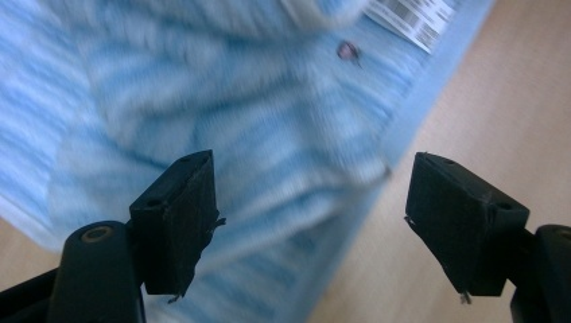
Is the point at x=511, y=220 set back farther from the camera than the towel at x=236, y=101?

No

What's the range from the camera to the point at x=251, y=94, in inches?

5.4 inches

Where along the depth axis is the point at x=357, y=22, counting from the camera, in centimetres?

14.8 centimetres

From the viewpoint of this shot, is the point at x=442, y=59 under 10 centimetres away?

No

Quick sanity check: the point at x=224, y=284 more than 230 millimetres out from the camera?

No

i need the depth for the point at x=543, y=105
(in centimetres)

14.2 centimetres

